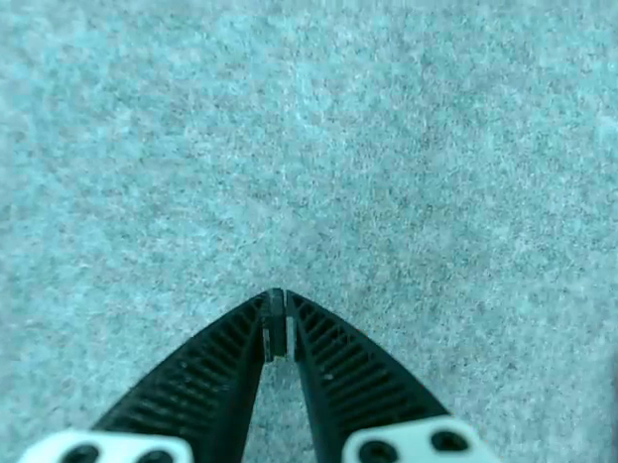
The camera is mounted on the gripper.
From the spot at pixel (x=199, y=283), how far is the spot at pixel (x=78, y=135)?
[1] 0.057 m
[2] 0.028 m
1

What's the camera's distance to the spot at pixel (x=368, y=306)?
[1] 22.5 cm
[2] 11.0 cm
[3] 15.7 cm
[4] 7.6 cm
3

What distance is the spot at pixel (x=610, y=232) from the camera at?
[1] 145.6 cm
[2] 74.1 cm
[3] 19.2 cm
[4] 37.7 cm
3

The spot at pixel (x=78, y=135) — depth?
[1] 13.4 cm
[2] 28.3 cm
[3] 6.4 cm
1

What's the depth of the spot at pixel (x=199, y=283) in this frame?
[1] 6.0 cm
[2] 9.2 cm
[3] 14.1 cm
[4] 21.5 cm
3

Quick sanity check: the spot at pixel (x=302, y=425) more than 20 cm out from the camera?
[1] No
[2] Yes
1

